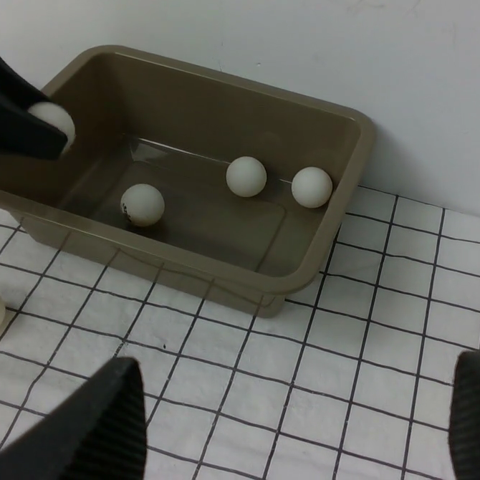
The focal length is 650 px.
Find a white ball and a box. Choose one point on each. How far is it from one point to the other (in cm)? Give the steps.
White ball: at (56, 122), depth ≈ 47.7 cm
Box: at (178, 251), depth ≈ 49.2 cm
Difference across the image ≈ 12.9 cm
Depth difference = 49.2 - 47.7 = 1.5 cm
Straight-line distance = √(difference across the image² + depth difference²) = √(12.9² + 1.5²) = 13.0 cm
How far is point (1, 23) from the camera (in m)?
0.70
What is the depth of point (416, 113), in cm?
59.4
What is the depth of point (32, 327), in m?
0.55
